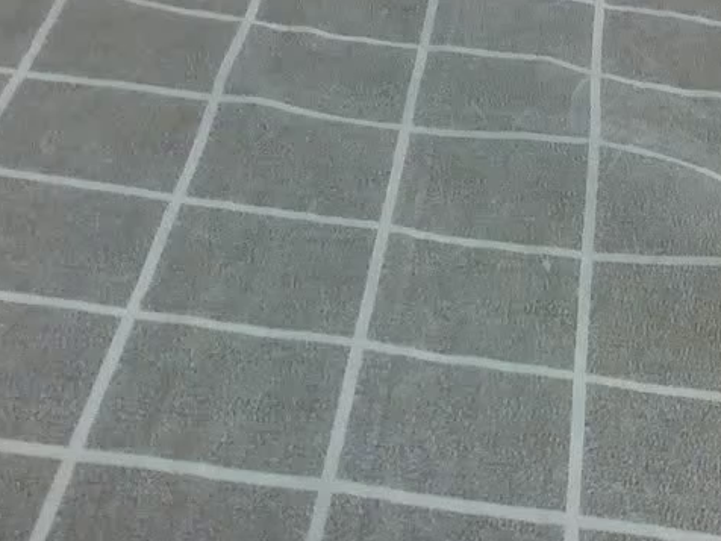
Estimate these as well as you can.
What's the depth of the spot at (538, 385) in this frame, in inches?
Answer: Around 11.2 inches
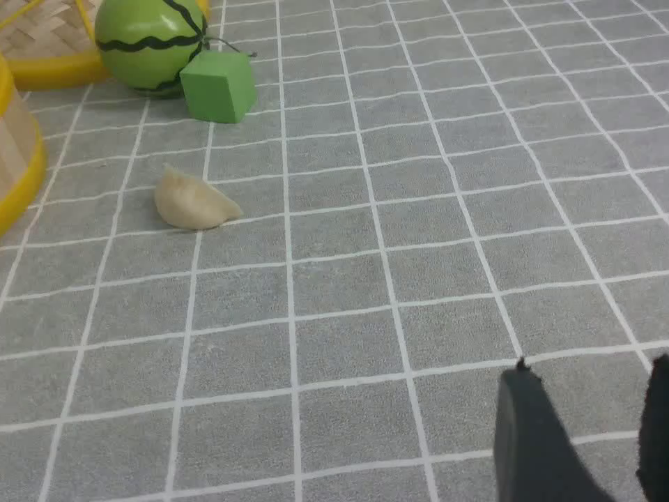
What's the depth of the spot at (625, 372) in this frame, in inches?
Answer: Around 10.0 inches
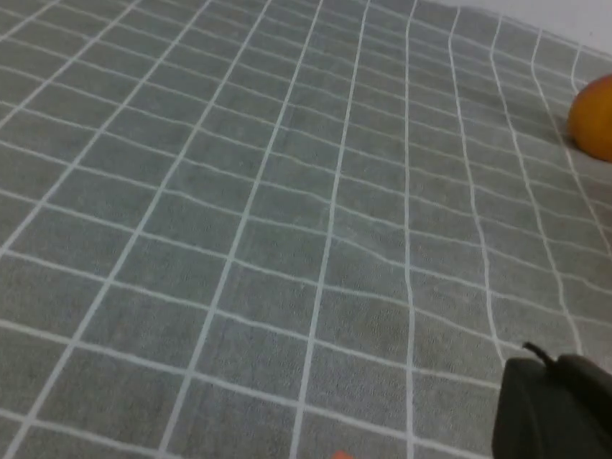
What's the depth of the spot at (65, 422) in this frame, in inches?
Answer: Around 9.1 inches
